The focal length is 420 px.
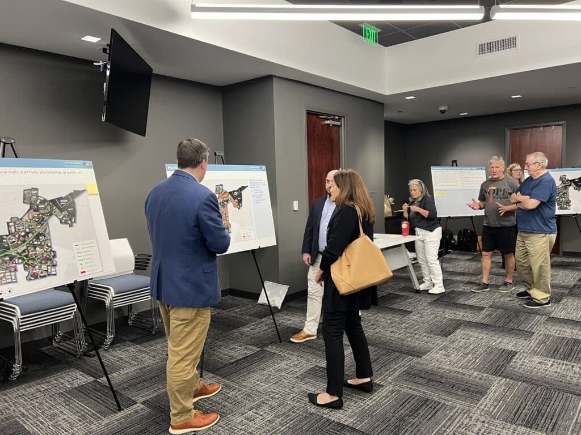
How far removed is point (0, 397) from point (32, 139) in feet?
6.46

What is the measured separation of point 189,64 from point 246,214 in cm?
166

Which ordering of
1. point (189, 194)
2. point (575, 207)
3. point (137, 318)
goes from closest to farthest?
1. point (189, 194)
2. point (137, 318)
3. point (575, 207)

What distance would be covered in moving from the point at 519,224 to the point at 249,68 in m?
3.08

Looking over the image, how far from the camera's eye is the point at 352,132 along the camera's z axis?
5766 mm

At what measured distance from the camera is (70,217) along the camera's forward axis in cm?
238

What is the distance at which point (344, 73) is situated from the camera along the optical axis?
16.6 ft

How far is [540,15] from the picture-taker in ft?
11.0

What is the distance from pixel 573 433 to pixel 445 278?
3.58 meters

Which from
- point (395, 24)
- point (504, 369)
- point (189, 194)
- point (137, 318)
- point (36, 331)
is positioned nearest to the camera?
point (189, 194)

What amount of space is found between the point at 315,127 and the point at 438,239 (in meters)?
1.96

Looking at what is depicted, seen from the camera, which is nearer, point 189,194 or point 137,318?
point 189,194

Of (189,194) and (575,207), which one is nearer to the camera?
(189,194)

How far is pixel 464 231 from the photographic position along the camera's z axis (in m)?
7.65

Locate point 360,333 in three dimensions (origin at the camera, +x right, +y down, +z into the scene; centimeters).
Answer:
(39, 65, 237)

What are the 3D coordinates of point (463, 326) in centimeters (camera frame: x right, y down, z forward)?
(151, 95, 368)

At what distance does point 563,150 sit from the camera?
6980mm

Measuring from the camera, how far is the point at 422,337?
3447 millimetres

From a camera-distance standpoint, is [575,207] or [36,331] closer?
[36,331]

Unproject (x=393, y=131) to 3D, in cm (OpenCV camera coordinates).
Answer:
(210, -176, 860)

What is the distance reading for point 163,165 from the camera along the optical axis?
14.6 ft

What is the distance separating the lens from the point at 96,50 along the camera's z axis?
3566mm

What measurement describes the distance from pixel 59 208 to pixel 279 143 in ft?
8.74
